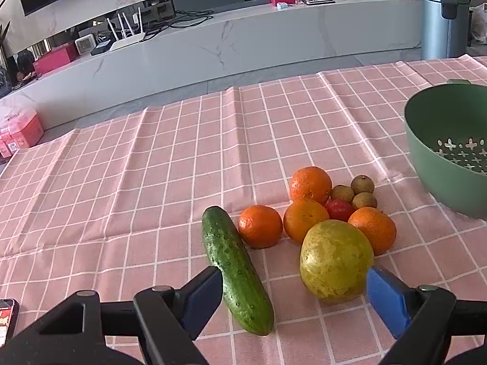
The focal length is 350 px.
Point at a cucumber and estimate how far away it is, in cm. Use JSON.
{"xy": [245, 297], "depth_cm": 26.4}
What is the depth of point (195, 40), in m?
1.55
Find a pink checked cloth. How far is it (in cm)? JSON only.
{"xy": [95, 208], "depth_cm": 41.6}
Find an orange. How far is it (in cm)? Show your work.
Location: (372, 221)
Endpoints: (359, 208), (391, 246)
Apparent span = √((391 − 359)² + (246 − 208)²) = 50 px
Real span ≈ 4.5 cm
Distance = focal length × real span / apparent span = 350 × 4.5 / 50 = 31.5 cm
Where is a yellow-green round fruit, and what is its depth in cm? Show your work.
Location: (335, 251)
Endpoints: (322, 299), (348, 224)
Apparent span = √((348 − 322)² + (299 − 224)²) = 79 px
Real span ≈ 6.3 cm
Distance = focal length × real span / apparent span = 350 × 6.3 / 79 = 27.9 cm
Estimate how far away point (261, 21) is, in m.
1.56
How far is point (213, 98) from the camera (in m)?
0.62
